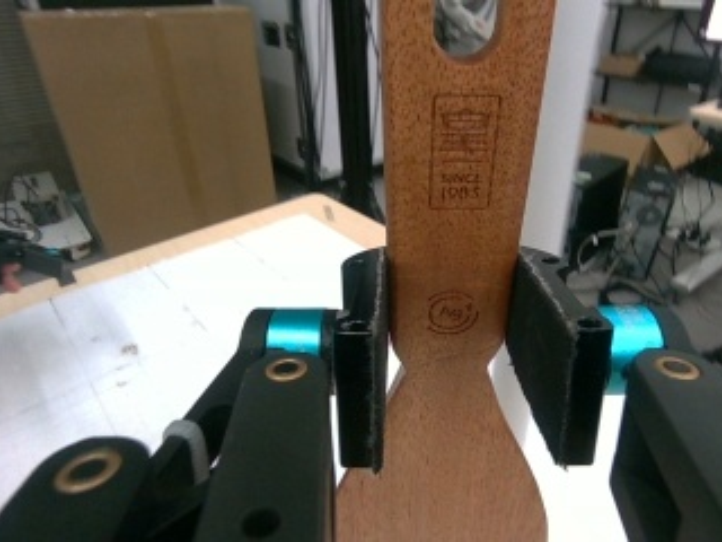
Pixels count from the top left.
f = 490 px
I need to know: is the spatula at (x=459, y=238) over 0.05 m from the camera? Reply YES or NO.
YES.
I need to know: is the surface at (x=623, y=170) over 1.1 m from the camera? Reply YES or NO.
YES.
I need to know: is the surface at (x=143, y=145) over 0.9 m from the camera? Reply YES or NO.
YES.
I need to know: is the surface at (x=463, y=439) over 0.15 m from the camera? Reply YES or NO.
NO.
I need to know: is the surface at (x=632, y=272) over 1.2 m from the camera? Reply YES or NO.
YES.
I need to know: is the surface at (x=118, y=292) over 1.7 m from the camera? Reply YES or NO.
NO.
